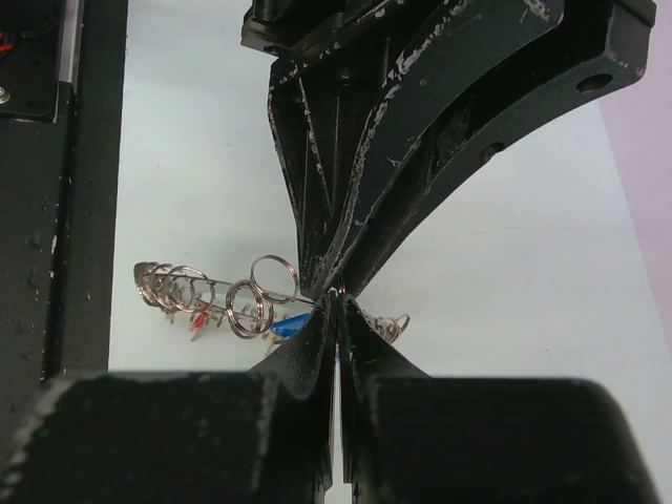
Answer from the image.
For the log: distance between the point at <628, 98> and the point at <562, 139>?
A) 1.7 inches B) 3.0 inches C) 5.1 inches D) 1.0 inches
Answer:
C
What is the distance between the camera and the point at <628, 98>?
A) 24.5 inches B) 52.1 inches C) 5.4 inches D) 11.6 inches
Answer:
A
Please compute the straight-line distance between the point at <117, 364> and the point at <516, 68>.
A) 49.0 inches B) 13.4 inches C) 25.6 inches
Answer:
B
the point at <433, 116> further than 9 inches from cam
A) Yes B) No
Answer:
B
From this vantage point, how far off is the point at <117, 364>?
A) 9.1 inches B) 6.5 inches C) 4.6 inches D) 12.8 inches
Answer:
D
Which is at less depth: the point at <516, 68> or the point at <562, 139>?
A) the point at <516, 68> B) the point at <562, 139>
Answer:
A
What's the straight distance from the point at <179, 201> over to the point at <433, 116>?
A) 4.2 inches B) 2.4 inches C) 12.4 inches D) 7.2 inches
Answer:
C
Compute the depth of the point at <179, 201> in camera coordinates.
A) 14.8 inches B) 7.1 inches
Answer:
A
